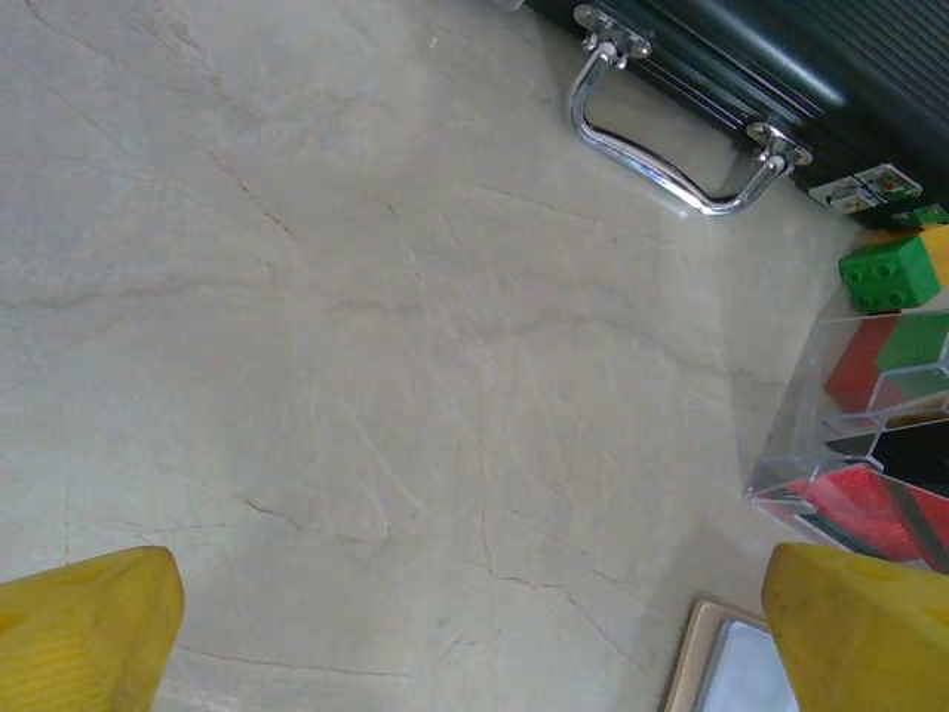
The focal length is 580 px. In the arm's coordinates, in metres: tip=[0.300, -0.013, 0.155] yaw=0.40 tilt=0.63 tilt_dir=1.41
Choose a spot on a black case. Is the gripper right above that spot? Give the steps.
Black case: at (848, 74)
Going straight down, the gripper lands at: (335, 476)
Gap right in the image ≈ 0.185 m
Gap up in the image ≈ 0.155 m
Image right, in the arm's axes = (cos(yaw), sin(yaw)) = (cos(0.40), sin(0.40)) = (0.921, 0.389)
Image up, in the arm's axes = (-sin(yaw), cos(yaw)) = (-0.389, 0.921)
Move = gap right · image right + gap up · image up = 0.185 · (0.921, 0.389) + 0.155 · (-0.389, 0.921) = (0.110, 0.215) m
Goal = tip + move = (0.300, -0.013) + (0.110, 0.215) = (0.410, 0.202) m
Distance to move = √(0.110² + 0.215²) = 0.242 m
Lined up (within 0.02 m)? 0.242 ≥ 0.02, so no
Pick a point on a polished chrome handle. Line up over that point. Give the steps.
Polished chrome handle: at (614, 45)
Going straight down, the gripper lands at: (335, 476)
Gap right in the image ≈ 0.103 m
Gap up in the image ≈ 0.171 m
Image right, in the arm's axes = (cos(yaw), sin(yaw)) = (cos(0.40), sin(0.40)) = (0.921, 0.389)
Image up, in the arm's axes = (-sin(yaw), cos(yaw)) = (-0.389, 0.921)
Move = gap right · image right + gap up · image up = 0.103 · (0.921, 0.389) + 0.171 · (-0.389, 0.921) = (0.028, 0.198) m
Goal = tip + move = (0.300, -0.013) + (0.028, 0.198) = (0.328, 0.185) m
Distance to move = √(0.028² + 0.198²) = 0.200 m
Lined up before moving (within 0.02 m)? 0.200 ≥ 0.02, so no
